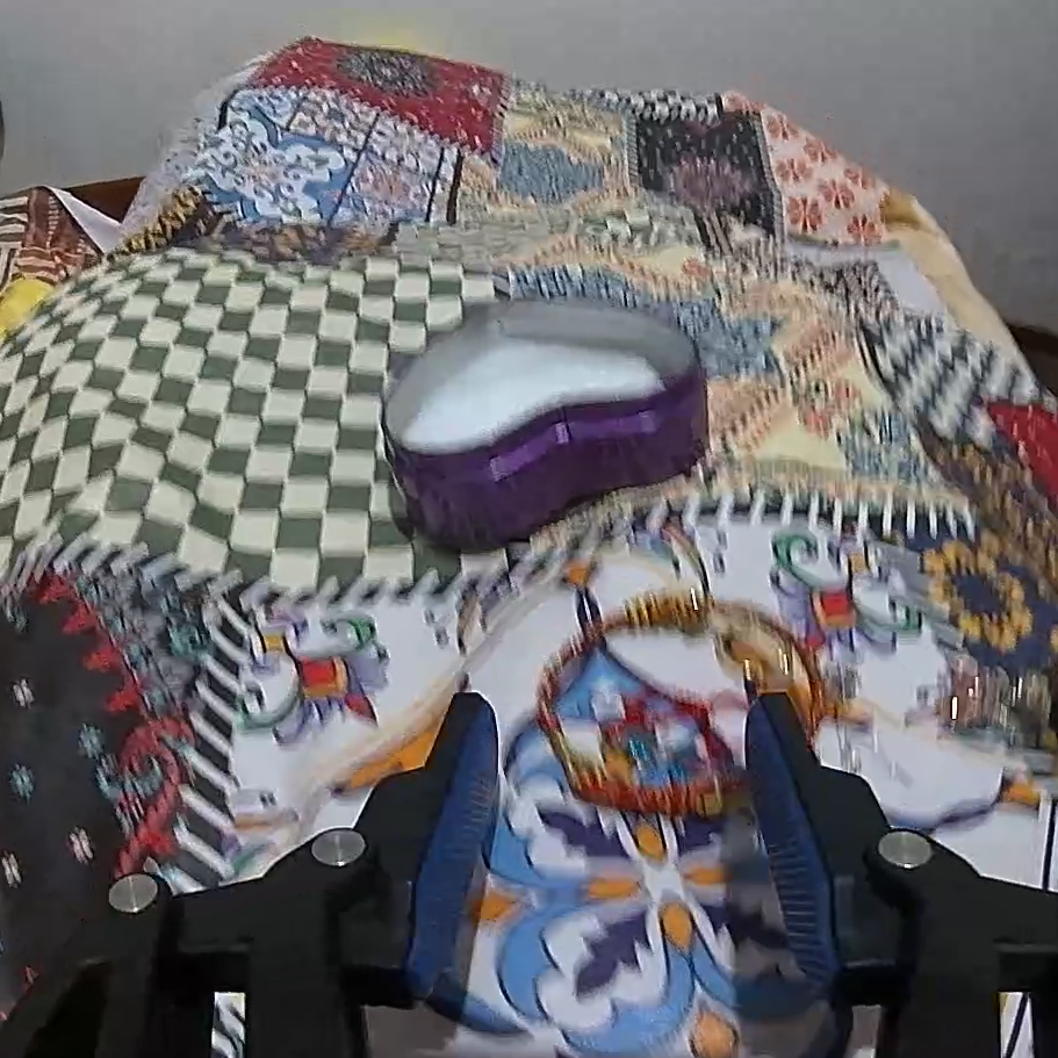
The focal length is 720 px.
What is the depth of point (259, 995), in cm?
5.2
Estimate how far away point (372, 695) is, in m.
0.16
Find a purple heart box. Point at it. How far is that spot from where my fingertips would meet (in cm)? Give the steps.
Where the fingertips would meet: at (620, 720), depth ≈ 13.1 cm
Purple heart box: at (533, 411), depth ≈ 19.4 cm
Forward = object depth − fingertip depth = 19.4 − 13.1 = 6.3 cm
Right of the fingertips ≈ -2.4 cm
Down from the fingertips ≈ -6.8 cm
Distance = √(forward² + right² + down²) = √(6.3² + (-2.4)² + (-6.8)²) = 9.6 cm
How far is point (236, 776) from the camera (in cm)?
14.1
